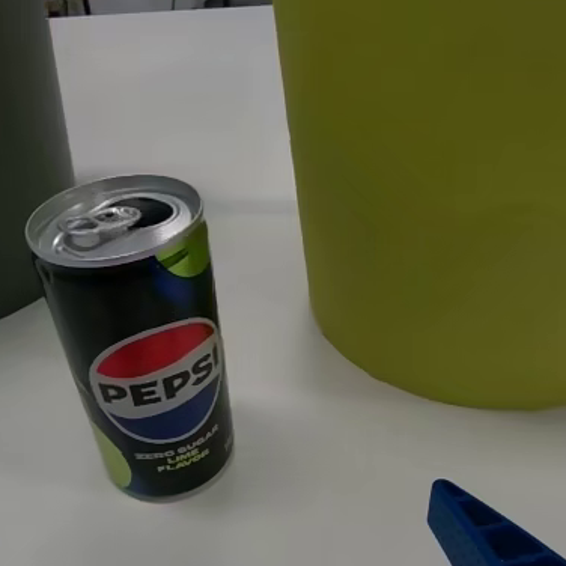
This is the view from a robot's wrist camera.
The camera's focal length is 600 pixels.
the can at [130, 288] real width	4.8 centimetres
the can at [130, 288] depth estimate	15.9 centimetres
